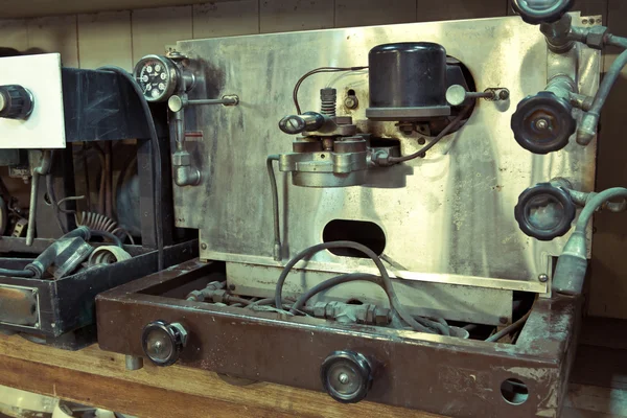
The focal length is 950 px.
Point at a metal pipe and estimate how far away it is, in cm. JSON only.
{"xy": [275, 206], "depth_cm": 118.7}
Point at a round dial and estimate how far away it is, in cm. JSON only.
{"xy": [157, 77], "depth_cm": 119.5}
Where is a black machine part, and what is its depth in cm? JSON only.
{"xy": [408, 82], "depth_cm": 100.5}
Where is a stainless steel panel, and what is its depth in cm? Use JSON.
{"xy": [394, 199], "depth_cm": 112.3}
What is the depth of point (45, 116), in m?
1.11
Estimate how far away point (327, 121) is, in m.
1.08
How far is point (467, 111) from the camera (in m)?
1.07
